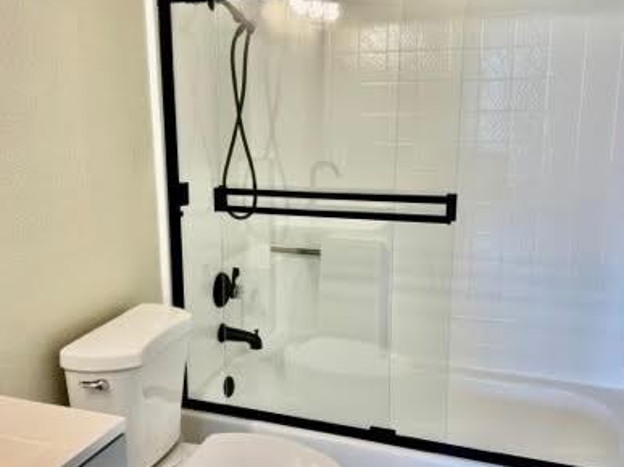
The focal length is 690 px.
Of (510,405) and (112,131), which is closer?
(112,131)

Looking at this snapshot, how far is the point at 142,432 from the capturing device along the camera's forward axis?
1891 millimetres

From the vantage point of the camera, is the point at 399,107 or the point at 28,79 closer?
the point at 28,79

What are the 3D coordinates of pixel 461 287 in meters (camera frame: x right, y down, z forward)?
(0.62, 0.23, 2.96)

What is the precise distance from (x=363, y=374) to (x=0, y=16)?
176 cm

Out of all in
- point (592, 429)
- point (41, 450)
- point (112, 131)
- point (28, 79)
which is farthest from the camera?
point (592, 429)

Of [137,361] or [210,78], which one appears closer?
[137,361]

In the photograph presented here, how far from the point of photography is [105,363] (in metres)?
1.77

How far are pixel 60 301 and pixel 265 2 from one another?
134 centimetres

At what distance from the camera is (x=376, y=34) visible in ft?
8.95

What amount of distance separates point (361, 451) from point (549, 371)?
1.00 m

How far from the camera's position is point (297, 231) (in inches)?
110

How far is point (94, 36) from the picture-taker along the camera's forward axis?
1990 millimetres

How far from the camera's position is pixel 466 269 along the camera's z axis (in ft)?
9.67

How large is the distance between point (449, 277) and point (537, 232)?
0.39m

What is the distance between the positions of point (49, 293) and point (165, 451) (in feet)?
1.98

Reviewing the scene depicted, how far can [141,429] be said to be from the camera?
1.88 metres

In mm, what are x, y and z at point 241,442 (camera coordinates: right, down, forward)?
(-213, 625, 2034)

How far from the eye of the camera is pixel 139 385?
1.85m

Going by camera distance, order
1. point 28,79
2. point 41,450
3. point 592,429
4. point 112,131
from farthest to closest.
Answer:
1. point 592,429
2. point 112,131
3. point 28,79
4. point 41,450

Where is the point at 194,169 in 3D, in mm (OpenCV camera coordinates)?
(-438, -236, 2529)

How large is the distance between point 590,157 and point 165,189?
5.29 ft

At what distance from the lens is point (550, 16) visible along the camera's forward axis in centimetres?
269
